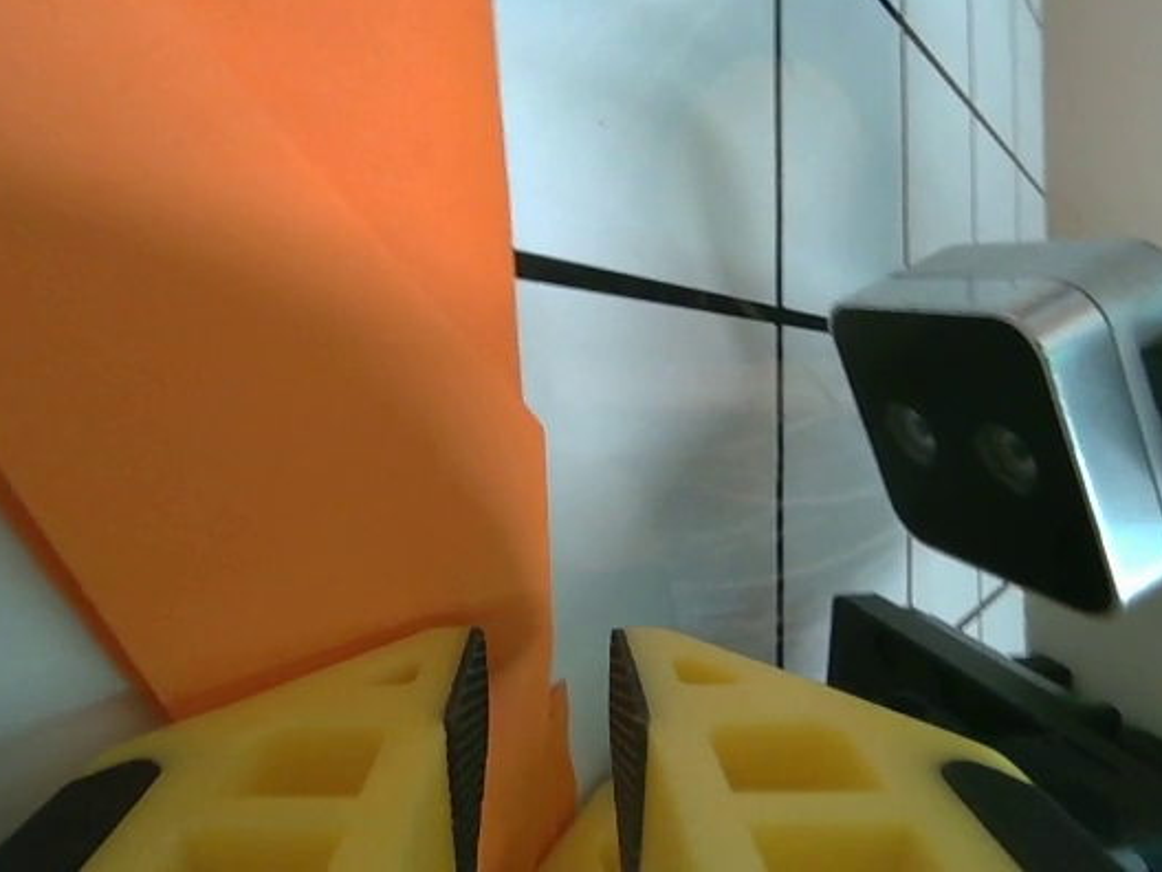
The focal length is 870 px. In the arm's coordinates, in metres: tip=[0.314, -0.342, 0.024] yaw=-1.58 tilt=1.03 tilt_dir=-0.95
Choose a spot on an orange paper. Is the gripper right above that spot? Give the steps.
Orange paper: pixel (267, 448)
Where the gripper would land: (433, 640)
Error right in the image ≈ -0.027 m
Error up in the image ≈ 0.024 m
Image right, in the arm's axes = (cos(yaw), sin(yaw)) = (cos(-1.58), sin(-1.58)) = (-0.009, -1.000)
Image up, in the arm's axes = (-sin(yaw), cos(yaw)) = (1.000, -0.009)
Move = error right × image right + error up × image up = -0.027 × (-0.009, -1.000) + 0.024 × (1.000, -0.009) = (0.024, 0.027) m
Goal = tip + move = (0.314, -0.342) + (0.024, 0.027) = (0.338, -0.315) m
Length of the move = √(0.024² + 0.027²) = 0.036 m
Lined up (within 0.02 m)? 0.036 ≥ 0.02, so no
